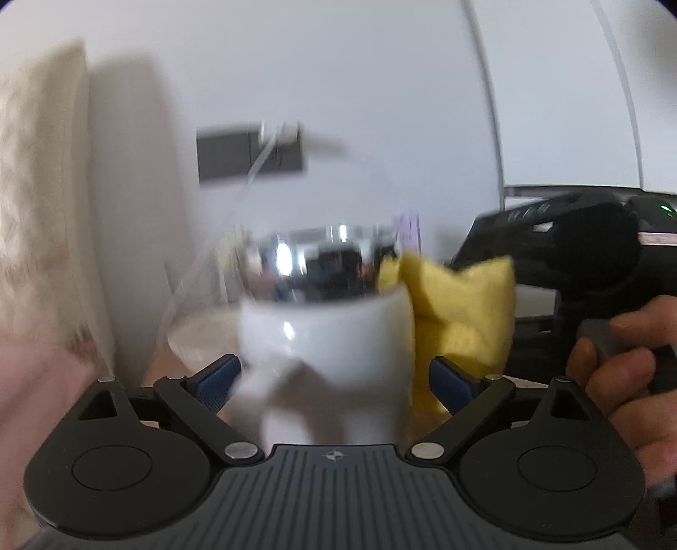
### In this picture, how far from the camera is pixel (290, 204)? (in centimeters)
about 51.6 centimeters

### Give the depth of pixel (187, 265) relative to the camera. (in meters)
about 0.476 meters

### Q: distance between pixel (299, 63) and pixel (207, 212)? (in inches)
about 12.3 inches

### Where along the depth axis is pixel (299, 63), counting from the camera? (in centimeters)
about 46.4 centimeters

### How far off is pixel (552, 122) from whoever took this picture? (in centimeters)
about 46.0 centimeters

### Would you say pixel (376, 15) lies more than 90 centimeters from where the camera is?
no

